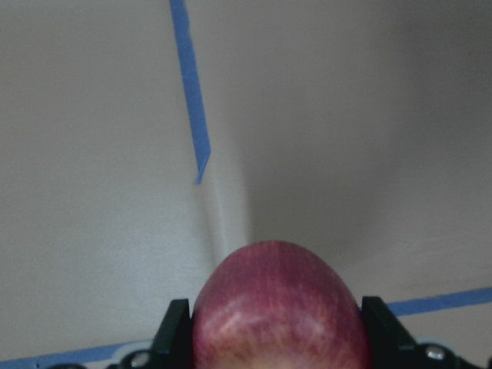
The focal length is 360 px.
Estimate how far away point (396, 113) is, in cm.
21.3
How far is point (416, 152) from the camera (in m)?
0.215
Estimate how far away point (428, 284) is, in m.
0.222
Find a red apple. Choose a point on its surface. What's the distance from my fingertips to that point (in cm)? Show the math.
Where the fingertips would meet: pixel (273, 313), depth ≈ 16.0 cm
Red apple: pixel (274, 309), depth ≈ 12.5 cm
Forward = object depth - fingertip depth = 12.5 - 16.0 = -3.5 cm
Right of the fingertips ≈ -0.3 cm
Down from the fingertips ≈ -1.4 cm
Distance = √(forward² + right² + down²) = √((-3.5)² + (-0.3)² + (-1.4)²) = 3.8 cm
